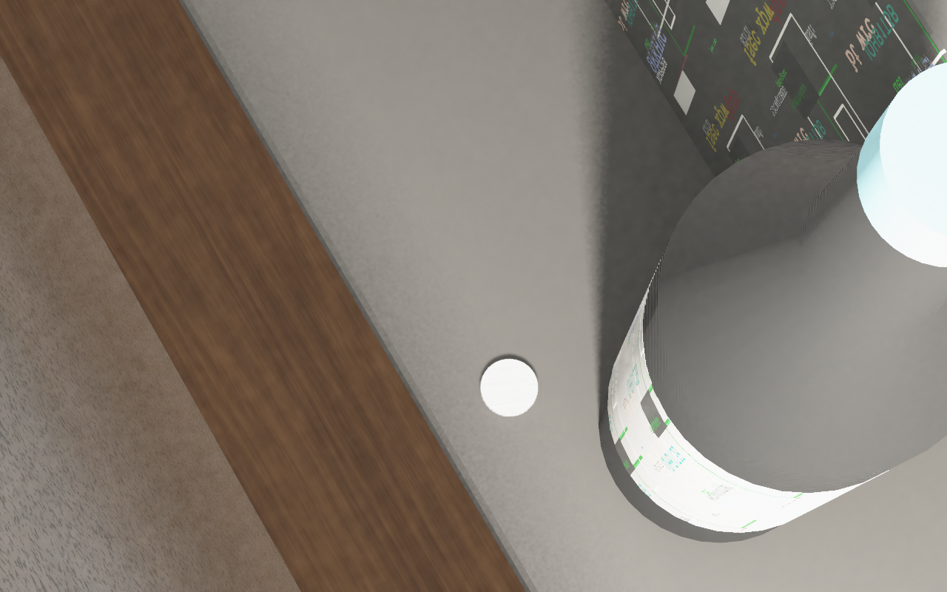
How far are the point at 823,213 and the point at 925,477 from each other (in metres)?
0.270

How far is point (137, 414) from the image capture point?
32.45 inches

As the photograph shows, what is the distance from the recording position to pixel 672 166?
0.591 m

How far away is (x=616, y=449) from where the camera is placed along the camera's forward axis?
1.737 ft

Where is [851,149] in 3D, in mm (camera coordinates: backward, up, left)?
(-380, 32, -81)

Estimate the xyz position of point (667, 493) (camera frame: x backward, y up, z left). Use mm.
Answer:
(-497, -55, -55)

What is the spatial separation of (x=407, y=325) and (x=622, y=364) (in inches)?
4.51

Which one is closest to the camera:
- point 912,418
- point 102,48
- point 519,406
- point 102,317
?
point 912,418

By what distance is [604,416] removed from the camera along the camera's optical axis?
549 millimetres

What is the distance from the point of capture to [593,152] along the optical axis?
592 mm

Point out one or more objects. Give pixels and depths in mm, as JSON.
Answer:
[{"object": "bottle", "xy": [790, 331], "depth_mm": 350}]

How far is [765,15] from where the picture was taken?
1.528ft

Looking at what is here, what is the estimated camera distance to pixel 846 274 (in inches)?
12.57

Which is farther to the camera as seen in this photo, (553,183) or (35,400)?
(553,183)

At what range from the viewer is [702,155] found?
1.936ft

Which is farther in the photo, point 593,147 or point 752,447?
point 593,147

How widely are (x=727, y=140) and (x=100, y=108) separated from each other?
0.865m

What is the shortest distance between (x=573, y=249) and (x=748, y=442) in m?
0.210
